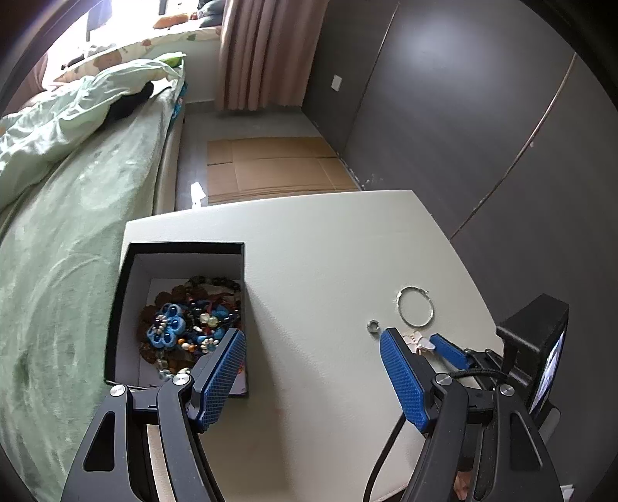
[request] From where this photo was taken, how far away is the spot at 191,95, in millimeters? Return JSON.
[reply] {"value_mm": 1068}
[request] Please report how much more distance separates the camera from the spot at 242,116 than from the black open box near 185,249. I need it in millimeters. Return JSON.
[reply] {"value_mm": 1087}
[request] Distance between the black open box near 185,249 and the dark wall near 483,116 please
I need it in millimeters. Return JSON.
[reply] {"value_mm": 734}
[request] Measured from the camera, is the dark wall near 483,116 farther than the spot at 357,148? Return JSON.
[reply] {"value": false}
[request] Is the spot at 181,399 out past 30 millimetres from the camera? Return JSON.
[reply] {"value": true}
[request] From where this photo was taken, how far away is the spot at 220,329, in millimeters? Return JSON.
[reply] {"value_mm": 157}
